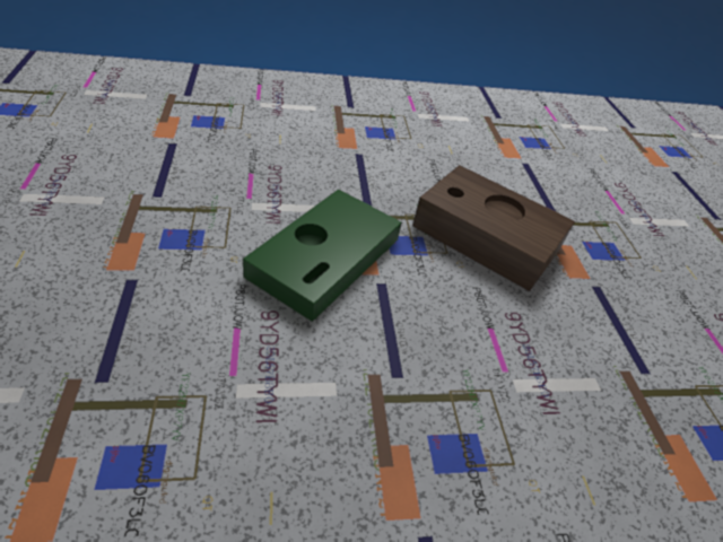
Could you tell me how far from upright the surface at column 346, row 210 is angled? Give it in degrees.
90 deg
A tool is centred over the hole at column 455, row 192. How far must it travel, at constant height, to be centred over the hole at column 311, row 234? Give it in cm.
12.7 centimeters
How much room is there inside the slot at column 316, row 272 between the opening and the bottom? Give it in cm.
1.1 centimeters
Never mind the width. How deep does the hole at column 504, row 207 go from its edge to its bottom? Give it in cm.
0.6 centimeters
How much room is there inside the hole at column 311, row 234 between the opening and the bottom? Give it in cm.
1.1 centimeters
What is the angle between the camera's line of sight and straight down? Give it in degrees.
45 deg
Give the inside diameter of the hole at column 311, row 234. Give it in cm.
2.5 centimeters
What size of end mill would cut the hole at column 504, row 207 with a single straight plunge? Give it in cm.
3.4 centimeters
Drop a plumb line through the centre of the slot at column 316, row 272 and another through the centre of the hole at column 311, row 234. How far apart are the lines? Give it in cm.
4.0 centimeters
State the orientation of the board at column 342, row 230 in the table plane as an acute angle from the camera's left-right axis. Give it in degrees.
56 deg
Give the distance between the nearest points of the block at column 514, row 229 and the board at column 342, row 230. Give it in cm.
2.4 centimeters
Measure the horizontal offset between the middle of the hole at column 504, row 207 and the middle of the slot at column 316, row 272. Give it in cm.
16.8 centimeters
